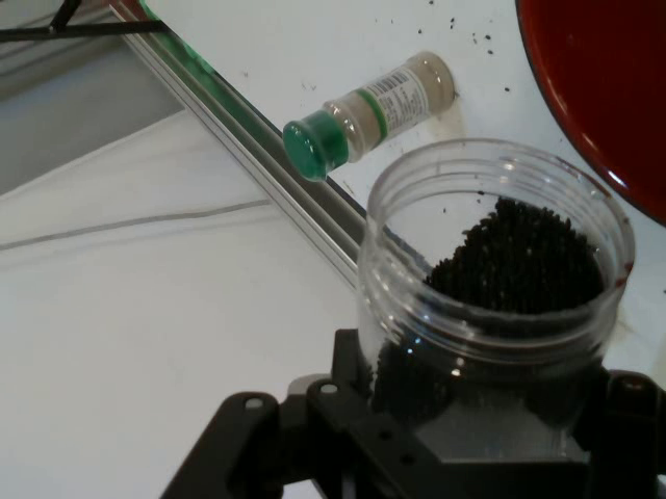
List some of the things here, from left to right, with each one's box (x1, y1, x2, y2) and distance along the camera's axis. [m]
- spice bottle: [283, 52, 455, 181], 0.354 m
- red plate: [516, 0, 666, 225], 0.233 m

